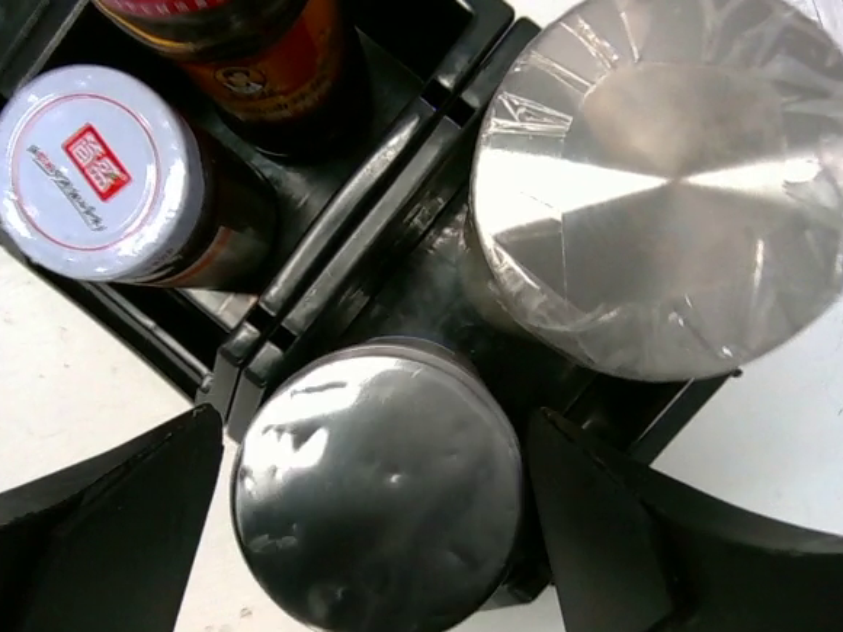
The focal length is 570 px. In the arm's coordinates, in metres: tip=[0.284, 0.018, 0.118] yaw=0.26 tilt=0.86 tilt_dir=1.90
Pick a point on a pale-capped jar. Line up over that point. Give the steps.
Pale-capped jar: pixel (86, 172)
Where the gripper would land: (374, 420)
Gap right in the image ≈ -0.083 m
Gap up in the image ≈ 0.069 m
Image right, in the arm's axes = (cos(yaw), sin(yaw)) = (cos(0.26), sin(0.26)) = (0.966, 0.257)
Image up, in the arm's axes = (-sin(yaw), cos(yaw)) = (-0.257, 0.966)
Move = gap right × image right + gap up × image up = -0.083 × (0.966, 0.257) + 0.069 × (-0.257, 0.966) = (-0.098, 0.045) m
Target = tip + move = (0.284, 0.018) + (-0.098, 0.045) = (0.186, 0.063) m
Distance to move = √((-0.098)² + 0.045²) = 0.108 m
Already lined up (within 0.02 m)? 0.108 ≥ 0.02, so no
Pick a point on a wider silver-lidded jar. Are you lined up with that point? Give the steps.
Wider silver-lidded jar: pixel (660, 189)
Where the gripper would land: (374, 420)
Gap right in the image ≈ 0.053 m
Gap up in the image ≈ 0.045 m
Image right, in the arm's axes = (cos(yaw), sin(yaw)) = (cos(0.26), sin(0.26)) = (0.966, 0.257)
Image up, in the arm's axes = (-sin(yaw), cos(yaw)) = (-0.257, 0.966)
Move = gap right × image right + gap up × image up = 0.053 × (0.966, 0.257) + 0.045 × (-0.257, 0.966) = (0.040, 0.057) m
Target = tip + move = (0.284, 0.018) + (0.040, 0.057) = (0.324, 0.075) m
Distance to move = √(0.040² + 0.057²) = 0.070 m
Lined up (within 0.02 m)? 0.070 ≥ 0.02, so no
